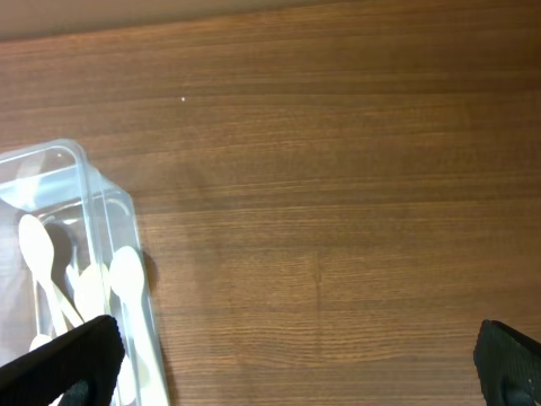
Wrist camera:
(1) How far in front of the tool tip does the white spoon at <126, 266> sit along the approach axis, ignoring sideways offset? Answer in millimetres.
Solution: 222 millimetres
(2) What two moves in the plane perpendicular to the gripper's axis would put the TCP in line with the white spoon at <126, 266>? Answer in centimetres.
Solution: left by 16.7 centimetres, then down by 13.3 centimetres
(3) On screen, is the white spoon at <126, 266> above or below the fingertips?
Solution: above
